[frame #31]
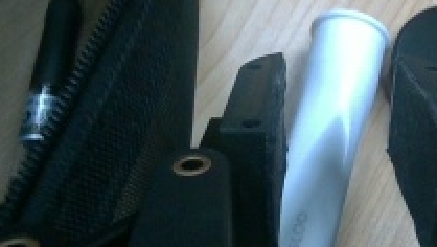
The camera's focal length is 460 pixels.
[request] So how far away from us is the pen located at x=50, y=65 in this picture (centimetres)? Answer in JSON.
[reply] {"answer_cm": 16.6}
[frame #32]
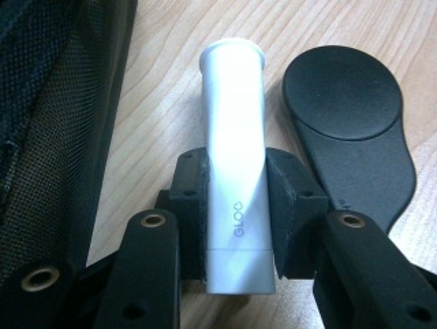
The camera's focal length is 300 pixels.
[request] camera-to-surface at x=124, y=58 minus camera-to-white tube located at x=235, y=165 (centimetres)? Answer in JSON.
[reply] {"answer_cm": 5.6}
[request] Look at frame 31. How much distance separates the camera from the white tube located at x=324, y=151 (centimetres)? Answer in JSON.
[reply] {"answer_cm": 12.3}
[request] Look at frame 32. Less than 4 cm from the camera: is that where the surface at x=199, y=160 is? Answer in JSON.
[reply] {"answer": false}
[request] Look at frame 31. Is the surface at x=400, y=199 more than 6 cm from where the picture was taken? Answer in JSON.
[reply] {"answer": true}
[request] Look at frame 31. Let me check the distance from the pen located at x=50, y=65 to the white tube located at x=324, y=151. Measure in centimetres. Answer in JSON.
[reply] {"answer_cm": 10.0}
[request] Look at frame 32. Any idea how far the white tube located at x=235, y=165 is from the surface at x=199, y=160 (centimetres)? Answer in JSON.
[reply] {"answer_cm": 1.1}
